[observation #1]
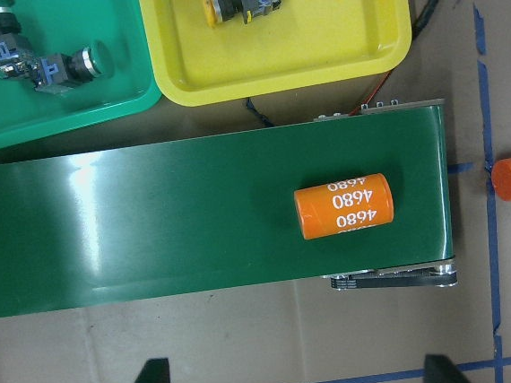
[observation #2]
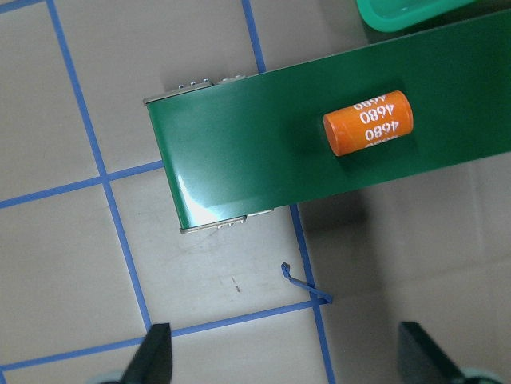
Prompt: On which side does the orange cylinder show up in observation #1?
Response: right

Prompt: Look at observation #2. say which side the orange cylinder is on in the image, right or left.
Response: right

